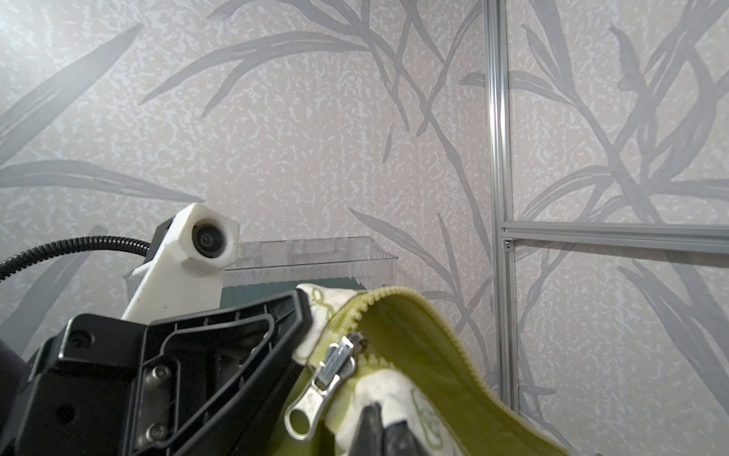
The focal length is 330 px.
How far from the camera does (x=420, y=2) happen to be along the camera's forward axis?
65.0cm

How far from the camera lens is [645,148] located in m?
0.466

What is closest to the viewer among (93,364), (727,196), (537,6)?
(93,364)

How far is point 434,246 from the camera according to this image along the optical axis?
67.5 centimetres

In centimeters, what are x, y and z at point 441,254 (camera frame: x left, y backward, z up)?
(-15.9, -68.0, -5.1)

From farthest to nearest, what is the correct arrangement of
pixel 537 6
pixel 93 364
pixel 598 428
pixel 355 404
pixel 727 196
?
pixel 537 6 → pixel 598 428 → pixel 727 196 → pixel 93 364 → pixel 355 404

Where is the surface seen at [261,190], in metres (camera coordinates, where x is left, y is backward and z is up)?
(0.167, -0.557, 0.057)

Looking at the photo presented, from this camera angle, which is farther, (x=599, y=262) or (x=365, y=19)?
(x=365, y=19)

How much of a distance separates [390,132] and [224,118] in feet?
0.943

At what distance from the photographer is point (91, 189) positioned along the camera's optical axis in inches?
18.91

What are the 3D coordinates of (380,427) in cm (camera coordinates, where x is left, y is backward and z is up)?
(-0.4, -8.1, -4.6)

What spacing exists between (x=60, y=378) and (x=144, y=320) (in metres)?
0.049

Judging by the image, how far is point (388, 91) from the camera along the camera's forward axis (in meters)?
0.631

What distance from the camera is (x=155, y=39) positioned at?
50.2 centimetres

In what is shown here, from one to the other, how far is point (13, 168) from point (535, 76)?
0.822 meters

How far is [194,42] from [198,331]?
522 mm

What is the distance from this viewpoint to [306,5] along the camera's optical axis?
0.576 m

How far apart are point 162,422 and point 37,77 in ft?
1.788

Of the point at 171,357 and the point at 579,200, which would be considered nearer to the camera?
the point at 171,357

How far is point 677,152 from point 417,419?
1.818ft

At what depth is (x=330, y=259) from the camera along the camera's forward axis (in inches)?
21.89

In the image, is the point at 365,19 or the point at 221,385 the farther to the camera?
the point at 365,19

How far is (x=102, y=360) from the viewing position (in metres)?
0.131
